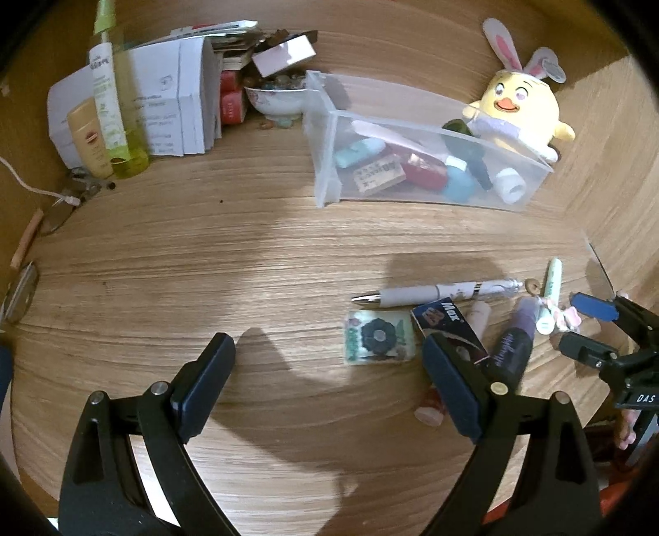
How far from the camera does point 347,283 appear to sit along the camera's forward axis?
0.154m

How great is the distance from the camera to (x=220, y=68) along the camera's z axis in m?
0.195

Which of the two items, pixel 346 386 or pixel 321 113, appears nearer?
pixel 346 386

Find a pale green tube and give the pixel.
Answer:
(552, 295)

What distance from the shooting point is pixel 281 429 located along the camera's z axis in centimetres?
10.0

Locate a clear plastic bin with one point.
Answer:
[329,136]

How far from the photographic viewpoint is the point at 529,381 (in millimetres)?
120

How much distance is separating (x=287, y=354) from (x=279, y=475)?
0.064m

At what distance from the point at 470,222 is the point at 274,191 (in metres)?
0.181

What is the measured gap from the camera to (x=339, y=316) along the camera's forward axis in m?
0.141

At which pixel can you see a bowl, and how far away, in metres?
(276,98), 0.248 metres

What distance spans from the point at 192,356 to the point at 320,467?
8.5cm

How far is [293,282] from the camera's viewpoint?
150 millimetres

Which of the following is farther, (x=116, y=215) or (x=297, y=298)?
(x=116, y=215)

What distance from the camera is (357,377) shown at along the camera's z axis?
120 mm

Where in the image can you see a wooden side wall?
(618, 164)

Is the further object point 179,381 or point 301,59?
point 301,59

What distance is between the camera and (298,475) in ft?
0.282

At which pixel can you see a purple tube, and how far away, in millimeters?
(513, 342), 114 millimeters

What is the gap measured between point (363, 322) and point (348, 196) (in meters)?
0.111

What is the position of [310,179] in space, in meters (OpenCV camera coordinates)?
(-0.017, -0.078, 0.217)

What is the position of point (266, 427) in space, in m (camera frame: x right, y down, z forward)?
(-0.029, 0.076, 0.099)

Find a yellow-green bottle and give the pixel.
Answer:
(120, 103)
